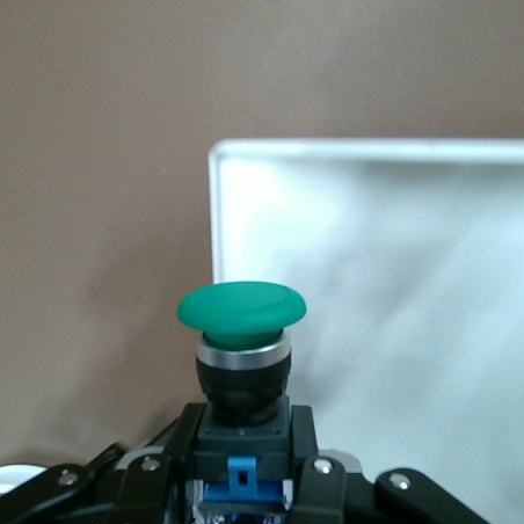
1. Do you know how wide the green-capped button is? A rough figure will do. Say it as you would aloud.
four centimetres
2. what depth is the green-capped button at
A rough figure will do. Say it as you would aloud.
twelve centimetres
